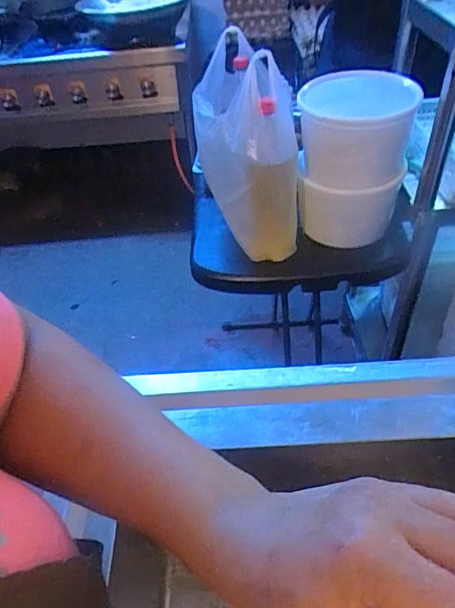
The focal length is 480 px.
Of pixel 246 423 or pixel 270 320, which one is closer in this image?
pixel 246 423

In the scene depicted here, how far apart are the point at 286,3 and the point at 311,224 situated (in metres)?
1.555

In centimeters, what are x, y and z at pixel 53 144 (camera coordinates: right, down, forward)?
(-86.8, -79.8, 240.9)

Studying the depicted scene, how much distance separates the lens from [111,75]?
1732 millimetres

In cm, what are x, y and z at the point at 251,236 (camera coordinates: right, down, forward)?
(4.6, -13.2, 94.7)

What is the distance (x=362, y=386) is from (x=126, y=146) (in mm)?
2140

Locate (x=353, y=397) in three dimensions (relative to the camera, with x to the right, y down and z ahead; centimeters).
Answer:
(13.5, 10.0, 51.7)

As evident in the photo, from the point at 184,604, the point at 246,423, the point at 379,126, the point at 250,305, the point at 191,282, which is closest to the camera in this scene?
the point at 246,423

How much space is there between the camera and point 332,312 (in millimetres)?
1630

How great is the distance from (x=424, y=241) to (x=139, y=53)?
3.995 ft

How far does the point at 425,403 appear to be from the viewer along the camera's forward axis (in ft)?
1.658

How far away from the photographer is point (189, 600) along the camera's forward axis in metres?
0.565

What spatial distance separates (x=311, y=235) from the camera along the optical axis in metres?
0.968

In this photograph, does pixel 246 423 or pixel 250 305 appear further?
pixel 250 305

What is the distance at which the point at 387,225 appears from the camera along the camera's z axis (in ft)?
2.997

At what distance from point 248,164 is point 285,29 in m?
1.333

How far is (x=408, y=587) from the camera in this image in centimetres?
17.4

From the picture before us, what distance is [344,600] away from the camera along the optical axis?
7.26 inches

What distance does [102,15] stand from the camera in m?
1.926

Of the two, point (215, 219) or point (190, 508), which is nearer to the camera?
point (190, 508)

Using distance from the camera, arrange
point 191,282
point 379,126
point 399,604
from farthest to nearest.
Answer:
point 191,282, point 379,126, point 399,604

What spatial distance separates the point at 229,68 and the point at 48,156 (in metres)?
1.963

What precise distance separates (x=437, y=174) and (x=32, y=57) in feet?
4.840
